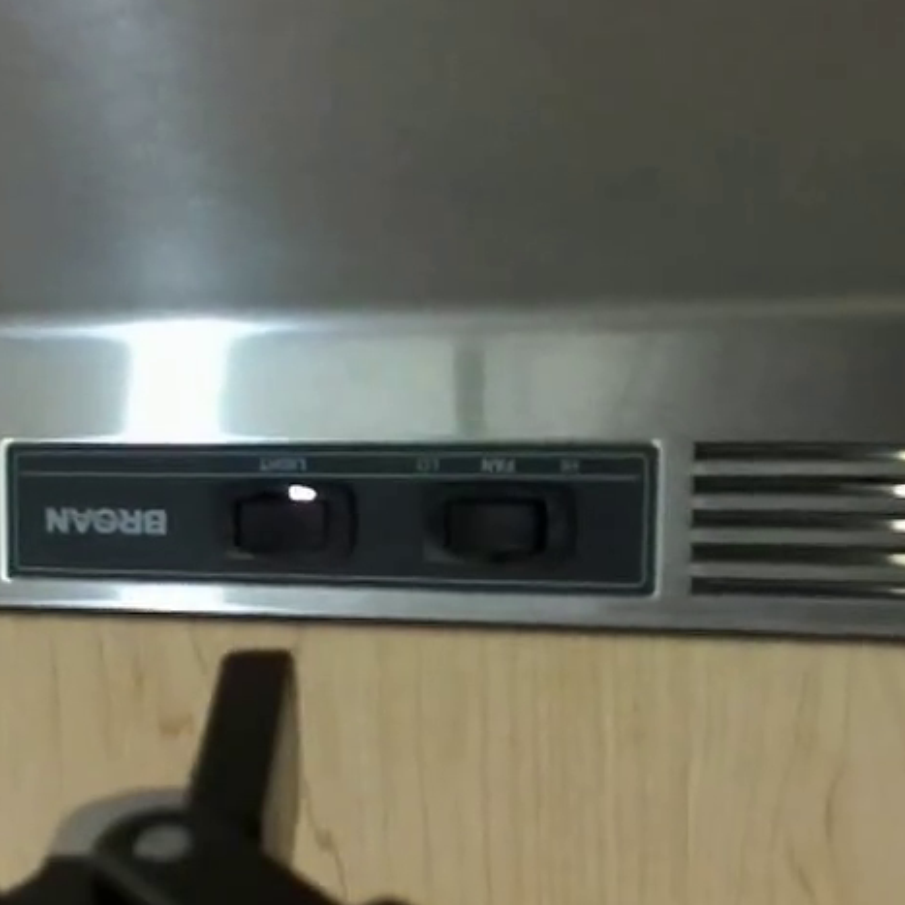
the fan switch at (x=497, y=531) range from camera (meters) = 0.288
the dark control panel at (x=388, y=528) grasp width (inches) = 1.2
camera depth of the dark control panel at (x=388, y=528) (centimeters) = 29.6
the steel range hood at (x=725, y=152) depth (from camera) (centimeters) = 22.3
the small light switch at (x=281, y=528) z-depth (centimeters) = 30.3
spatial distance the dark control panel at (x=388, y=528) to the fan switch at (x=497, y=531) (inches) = 0.9
